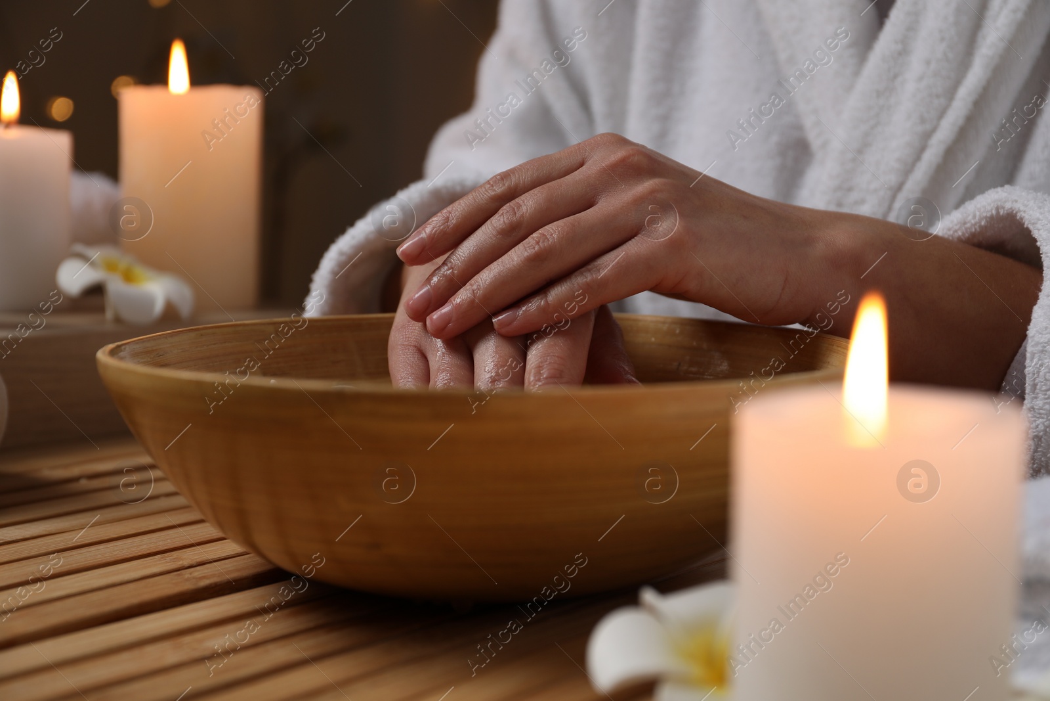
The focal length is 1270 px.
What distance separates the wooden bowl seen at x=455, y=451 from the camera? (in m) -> about 0.458 meters
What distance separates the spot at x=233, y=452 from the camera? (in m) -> about 0.479 meters
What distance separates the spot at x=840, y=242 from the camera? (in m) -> about 0.685 meters
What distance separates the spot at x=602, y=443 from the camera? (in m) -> about 0.458 meters
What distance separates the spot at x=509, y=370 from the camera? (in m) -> about 0.633 meters
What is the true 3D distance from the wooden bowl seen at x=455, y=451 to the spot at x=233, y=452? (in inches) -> about 3.4 inches
